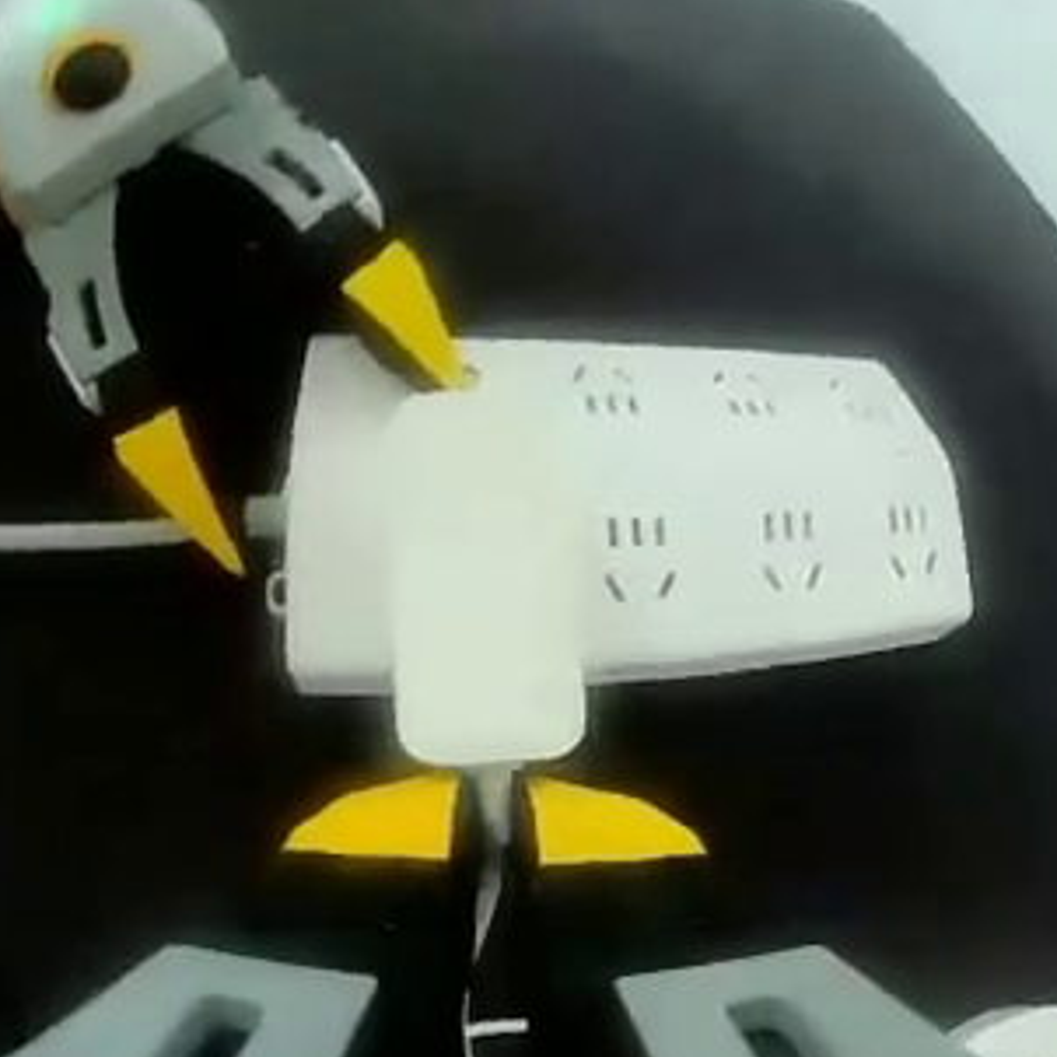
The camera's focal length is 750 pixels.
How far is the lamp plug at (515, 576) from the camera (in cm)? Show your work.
Actual size ≈ 3.7 cm
Opposite edges: (385, 581), (588, 574)
Size in pixels = √((588 - 385)² + (581 - 574)²) = 203 px
Distance = focal length × actual size / size in pixels = 750 × 3.7 / 203 = 13.7 cm
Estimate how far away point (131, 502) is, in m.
0.202
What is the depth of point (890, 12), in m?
0.557
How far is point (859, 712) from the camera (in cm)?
20.1
